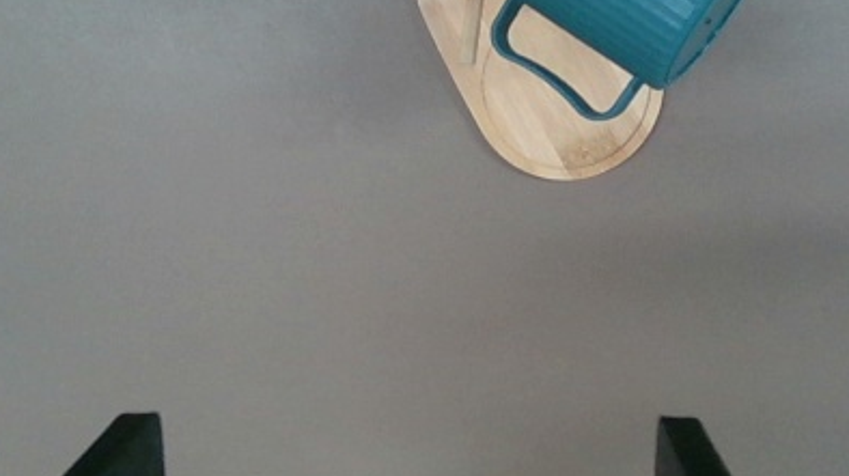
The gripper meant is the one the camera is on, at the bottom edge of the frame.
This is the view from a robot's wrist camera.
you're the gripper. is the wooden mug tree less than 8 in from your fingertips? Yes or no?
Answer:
no
